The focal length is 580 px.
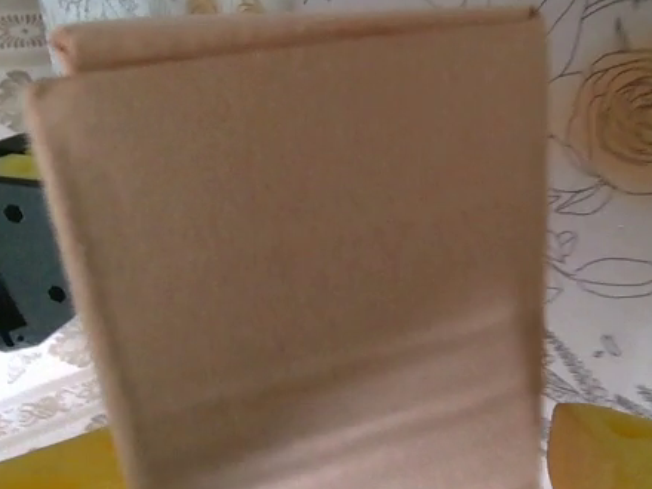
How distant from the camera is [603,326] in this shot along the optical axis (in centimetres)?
11.6

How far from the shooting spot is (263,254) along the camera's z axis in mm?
63

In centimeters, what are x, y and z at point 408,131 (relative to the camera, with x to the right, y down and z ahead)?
(0.9, -1.3, 6.3)

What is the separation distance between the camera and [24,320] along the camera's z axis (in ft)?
0.688

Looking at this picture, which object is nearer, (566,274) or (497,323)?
(497,323)

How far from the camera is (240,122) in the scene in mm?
58

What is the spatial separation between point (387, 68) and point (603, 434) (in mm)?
56

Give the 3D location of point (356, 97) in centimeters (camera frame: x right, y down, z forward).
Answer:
(0.3, -1.6, 6.1)

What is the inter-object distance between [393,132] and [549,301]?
8.1 cm

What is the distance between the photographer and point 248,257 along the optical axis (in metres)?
0.063

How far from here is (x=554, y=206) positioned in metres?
0.118

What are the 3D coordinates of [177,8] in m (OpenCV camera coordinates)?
(-0.066, -0.105, 0.256)

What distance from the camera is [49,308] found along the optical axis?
193mm

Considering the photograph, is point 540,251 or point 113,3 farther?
point 113,3

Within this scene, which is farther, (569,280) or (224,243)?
(569,280)

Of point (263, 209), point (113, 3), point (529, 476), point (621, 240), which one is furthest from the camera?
point (113, 3)

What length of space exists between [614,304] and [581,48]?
0.051 m

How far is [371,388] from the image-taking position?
7.2cm

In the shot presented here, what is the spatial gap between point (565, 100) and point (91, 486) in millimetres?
101

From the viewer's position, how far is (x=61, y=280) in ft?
0.611

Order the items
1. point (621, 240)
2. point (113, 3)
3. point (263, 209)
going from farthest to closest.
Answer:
point (113, 3)
point (621, 240)
point (263, 209)

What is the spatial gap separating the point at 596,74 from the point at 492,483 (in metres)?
0.073
